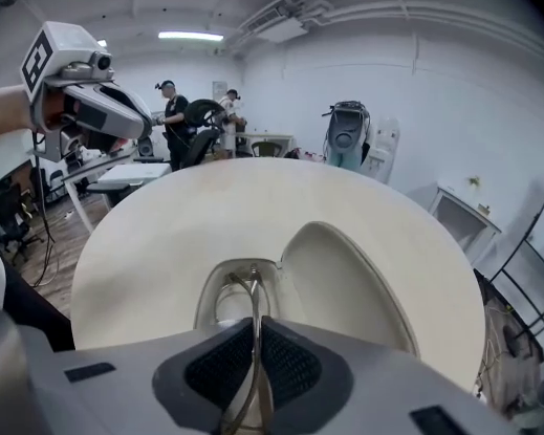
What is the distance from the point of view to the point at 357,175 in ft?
2.24

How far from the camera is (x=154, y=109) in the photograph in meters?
2.95

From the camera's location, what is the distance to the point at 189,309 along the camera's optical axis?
14.1 centimetres

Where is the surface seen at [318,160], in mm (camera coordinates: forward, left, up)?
(2632, -781, 968)

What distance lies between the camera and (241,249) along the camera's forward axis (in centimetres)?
22.8

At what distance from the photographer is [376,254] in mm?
241

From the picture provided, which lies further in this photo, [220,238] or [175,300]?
[220,238]

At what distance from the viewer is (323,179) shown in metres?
0.56

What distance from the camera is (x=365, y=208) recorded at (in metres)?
0.39

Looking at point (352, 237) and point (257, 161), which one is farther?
point (257, 161)

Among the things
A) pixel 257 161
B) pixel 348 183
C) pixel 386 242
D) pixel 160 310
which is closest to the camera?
pixel 160 310

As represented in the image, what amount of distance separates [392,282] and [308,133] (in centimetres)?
321.4

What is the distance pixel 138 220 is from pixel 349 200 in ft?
1.71

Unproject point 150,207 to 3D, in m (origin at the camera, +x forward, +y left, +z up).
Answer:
(0.329, 0.297, 0.034)

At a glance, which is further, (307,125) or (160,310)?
(307,125)

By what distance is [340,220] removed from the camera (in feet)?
1.06

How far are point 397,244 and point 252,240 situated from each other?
0.28 metres

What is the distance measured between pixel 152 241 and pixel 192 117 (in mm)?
675

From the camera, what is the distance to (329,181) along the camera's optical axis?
21.43 inches

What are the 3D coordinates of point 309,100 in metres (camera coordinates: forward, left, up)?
(2.636, -0.711, 2.181)

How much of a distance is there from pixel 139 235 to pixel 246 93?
4919 millimetres

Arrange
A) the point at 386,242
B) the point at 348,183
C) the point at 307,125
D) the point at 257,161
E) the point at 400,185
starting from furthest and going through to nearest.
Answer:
the point at 307,125
the point at 400,185
the point at 257,161
the point at 348,183
the point at 386,242

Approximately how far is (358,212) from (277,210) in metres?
0.20
